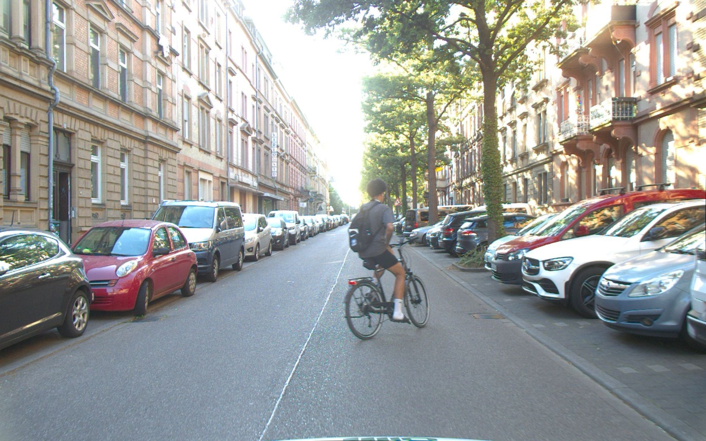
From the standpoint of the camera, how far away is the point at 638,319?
6.69m

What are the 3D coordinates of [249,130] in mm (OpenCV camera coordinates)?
(-8513, -6371, 46029)

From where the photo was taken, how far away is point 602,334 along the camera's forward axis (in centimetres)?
742

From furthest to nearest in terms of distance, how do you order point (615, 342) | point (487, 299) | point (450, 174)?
1. point (450, 174)
2. point (487, 299)
3. point (615, 342)

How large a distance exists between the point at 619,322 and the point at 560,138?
2656 cm

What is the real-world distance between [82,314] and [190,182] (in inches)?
953

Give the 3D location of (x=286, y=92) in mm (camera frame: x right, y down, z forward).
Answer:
(-8239, -13669, 68198)

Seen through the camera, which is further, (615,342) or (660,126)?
(660,126)

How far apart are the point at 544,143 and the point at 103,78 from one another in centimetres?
2386

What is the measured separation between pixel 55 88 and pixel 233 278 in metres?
7.59

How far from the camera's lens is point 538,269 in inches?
367

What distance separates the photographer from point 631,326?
6.85 metres

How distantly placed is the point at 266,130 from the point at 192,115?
80.2 feet

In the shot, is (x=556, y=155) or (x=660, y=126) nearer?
(x=660, y=126)

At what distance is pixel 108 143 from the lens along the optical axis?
21.3m

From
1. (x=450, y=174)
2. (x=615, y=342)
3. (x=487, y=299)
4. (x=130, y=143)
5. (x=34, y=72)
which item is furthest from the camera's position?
(x=450, y=174)

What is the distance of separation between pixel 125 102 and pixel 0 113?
8.94m

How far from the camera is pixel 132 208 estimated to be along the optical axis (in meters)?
23.7

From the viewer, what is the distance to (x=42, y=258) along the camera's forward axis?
729cm

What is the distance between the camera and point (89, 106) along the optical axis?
65.4ft

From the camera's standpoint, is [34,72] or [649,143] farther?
[649,143]

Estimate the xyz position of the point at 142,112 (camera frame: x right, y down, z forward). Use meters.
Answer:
(-8.85, -4.09, 24.34)

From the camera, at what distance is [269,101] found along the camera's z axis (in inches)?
2283
